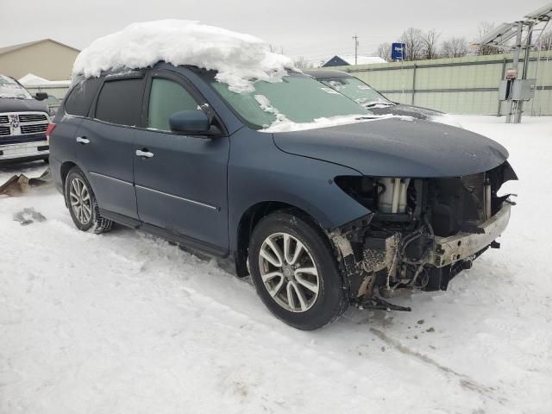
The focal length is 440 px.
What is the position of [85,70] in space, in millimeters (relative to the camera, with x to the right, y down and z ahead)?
(-2046, -1470, 4762)

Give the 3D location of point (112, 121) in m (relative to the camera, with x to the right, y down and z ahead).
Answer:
(-1.59, -0.84, 4.31)

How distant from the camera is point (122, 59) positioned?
4.19 m

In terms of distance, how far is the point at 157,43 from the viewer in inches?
153

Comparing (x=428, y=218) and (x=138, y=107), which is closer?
(x=428, y=218)

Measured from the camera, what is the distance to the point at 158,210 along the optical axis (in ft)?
12.6

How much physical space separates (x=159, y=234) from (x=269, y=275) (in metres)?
1.34

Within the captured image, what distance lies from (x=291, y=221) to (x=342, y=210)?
394 mm

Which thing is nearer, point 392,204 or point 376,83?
point 392,204

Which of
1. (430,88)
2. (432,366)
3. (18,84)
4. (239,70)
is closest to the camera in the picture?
(432,366)

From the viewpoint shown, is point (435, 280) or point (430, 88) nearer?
point (435, 280)

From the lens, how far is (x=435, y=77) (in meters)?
19.2

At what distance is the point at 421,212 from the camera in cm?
276

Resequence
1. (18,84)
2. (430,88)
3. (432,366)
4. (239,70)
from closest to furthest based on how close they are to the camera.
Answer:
(432,366)
(239,70)
(18,84)
(430,88)

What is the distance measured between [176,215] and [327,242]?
1463 millimetres

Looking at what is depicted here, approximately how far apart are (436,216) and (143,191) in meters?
2.46

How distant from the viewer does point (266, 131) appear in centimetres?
311

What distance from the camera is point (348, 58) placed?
57156 mm

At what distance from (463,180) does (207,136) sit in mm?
1903

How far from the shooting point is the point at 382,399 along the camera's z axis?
236 cm

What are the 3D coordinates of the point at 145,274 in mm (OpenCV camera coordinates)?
(-1152, 597, 3904)

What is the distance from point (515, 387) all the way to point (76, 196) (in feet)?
15.1

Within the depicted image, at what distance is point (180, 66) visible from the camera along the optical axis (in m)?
3.60
